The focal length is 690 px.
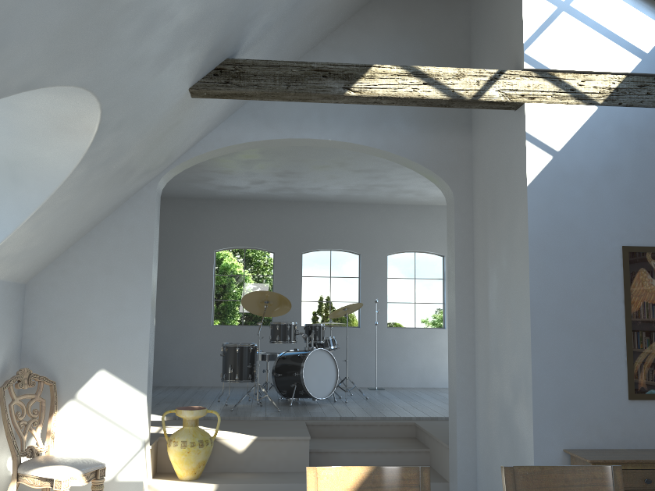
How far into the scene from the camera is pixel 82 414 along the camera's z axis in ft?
18.4

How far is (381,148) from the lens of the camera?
19.9ft

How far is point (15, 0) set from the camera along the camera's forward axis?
2592 millimetres

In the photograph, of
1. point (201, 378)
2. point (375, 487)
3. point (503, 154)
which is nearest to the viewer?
point (375, 487)

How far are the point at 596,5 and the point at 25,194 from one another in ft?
13.8

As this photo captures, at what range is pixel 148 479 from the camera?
5871mm

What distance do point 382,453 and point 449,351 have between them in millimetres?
1351

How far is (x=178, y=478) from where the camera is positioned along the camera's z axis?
19.9ft

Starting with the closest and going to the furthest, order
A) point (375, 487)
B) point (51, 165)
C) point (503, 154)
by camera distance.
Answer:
point (375, 487) → point (51, 165) → point (503, 154)

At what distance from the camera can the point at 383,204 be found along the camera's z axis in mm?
11295

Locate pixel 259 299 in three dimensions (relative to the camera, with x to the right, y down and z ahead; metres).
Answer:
(-0.83, 0.66, 8.46)

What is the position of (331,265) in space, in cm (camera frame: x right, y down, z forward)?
(6, 31, 1122)

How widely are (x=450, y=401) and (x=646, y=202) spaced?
2.36 meters

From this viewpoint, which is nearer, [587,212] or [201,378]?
[587,212]

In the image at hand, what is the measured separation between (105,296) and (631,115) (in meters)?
4.30

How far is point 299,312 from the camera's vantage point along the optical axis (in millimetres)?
10987

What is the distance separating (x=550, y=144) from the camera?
4.86 metres

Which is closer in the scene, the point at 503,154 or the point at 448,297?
the point at 503,154

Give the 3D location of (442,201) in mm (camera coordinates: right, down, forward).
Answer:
(1817, -706, 10961)

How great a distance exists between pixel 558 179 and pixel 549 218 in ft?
0.96

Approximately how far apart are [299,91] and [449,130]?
6.15 ft

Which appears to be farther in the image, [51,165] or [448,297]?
[448,297]

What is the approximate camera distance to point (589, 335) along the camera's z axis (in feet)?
15.5
